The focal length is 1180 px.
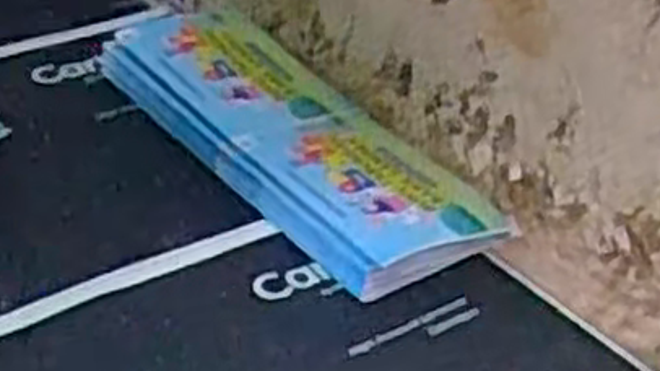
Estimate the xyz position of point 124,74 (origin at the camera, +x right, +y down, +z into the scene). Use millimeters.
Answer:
(-152, -82, 866)

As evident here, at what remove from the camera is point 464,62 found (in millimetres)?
752

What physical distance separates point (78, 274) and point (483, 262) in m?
0.245

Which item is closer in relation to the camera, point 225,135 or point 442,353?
point 442,353

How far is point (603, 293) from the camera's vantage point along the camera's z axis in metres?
0.698

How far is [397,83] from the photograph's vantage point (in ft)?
2.632

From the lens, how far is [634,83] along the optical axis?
0.640 meters

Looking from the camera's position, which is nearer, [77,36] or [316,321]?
[316,321]

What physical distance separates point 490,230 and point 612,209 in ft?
0.256

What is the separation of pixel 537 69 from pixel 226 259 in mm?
216

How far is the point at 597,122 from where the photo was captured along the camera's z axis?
2.203 ft

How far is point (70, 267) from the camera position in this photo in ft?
2.270

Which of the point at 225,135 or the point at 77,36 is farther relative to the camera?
the point at 77,36

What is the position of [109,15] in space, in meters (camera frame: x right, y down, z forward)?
(-0.189, -0.146, 1.004)

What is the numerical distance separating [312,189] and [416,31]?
0.437ft

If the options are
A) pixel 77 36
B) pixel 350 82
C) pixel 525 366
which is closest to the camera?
pixel 525 366

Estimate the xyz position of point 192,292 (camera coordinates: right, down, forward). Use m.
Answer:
(-0.080, 0.062, 0.685)

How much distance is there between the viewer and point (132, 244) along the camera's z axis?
28.30 inches

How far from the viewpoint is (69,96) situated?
864 millimetres

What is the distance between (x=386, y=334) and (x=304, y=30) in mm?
286

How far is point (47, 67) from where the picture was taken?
34.87 inches

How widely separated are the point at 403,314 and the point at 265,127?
0.169 metres

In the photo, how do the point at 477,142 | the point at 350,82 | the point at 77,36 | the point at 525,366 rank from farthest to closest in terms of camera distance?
the point at 77,36, the point at 350,82, the point at 477,142, the point at 525,366
